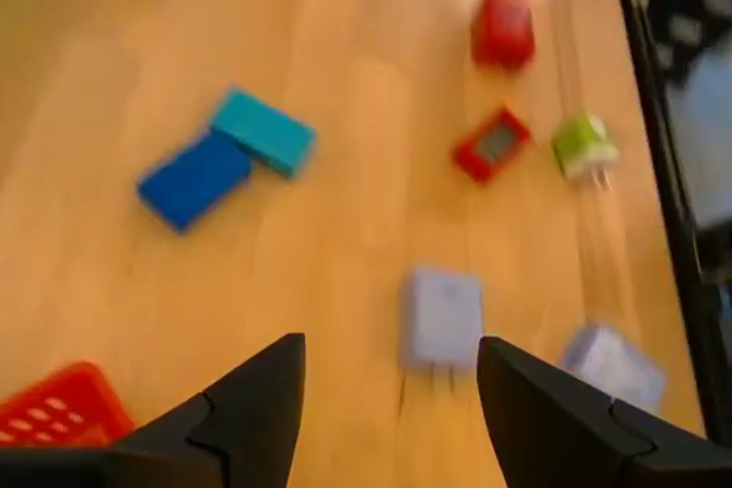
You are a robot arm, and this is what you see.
1. Hey, how wide's the blue plug block near (211, 168)? Answer in a sentence.
The blue plug block near (211, 168) has a width of 1.4 inches.
2. Which is the closer of the two, the blue plug block near (211, 168) or the red basket near (65, 413)? Answer in a sentence.
Of the blue plug block near (211, 168) and the red basket near (65, 413), the one in front from the camera's view is the red basket.
3. Tell me how long the blue plug block near (211, 168) is, end to end. Answer in a sentence.
The estimate for the length of the blue plug block near (211, 168) is 2.4 inches.
